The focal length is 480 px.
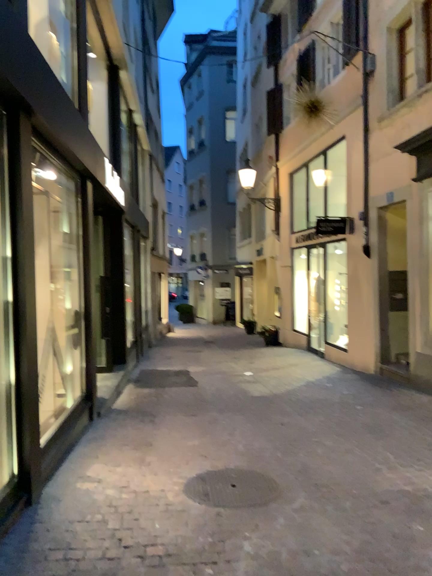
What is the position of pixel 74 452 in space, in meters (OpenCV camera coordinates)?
(-1.17, 1.42, 3.99)

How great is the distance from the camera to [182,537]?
2.64m

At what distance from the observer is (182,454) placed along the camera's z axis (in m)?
4.04

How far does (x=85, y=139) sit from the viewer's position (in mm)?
3961

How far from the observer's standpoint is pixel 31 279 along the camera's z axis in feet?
10.0

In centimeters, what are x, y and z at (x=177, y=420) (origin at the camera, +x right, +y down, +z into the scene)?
(-38, 143, 491)

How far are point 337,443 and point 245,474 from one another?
1159 mm

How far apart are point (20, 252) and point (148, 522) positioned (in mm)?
1811

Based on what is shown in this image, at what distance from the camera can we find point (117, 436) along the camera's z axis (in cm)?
442

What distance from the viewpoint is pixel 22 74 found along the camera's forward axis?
2.69 meters

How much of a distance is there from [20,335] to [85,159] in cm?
172

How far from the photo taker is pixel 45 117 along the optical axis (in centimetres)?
327

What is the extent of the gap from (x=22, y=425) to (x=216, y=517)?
1.32 m

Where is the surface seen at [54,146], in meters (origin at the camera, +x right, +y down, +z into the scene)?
(-1.28, -1.07, 3.79)

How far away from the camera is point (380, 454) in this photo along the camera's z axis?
13.0 ft

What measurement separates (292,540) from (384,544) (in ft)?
1.58

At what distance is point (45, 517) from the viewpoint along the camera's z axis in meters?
2.85
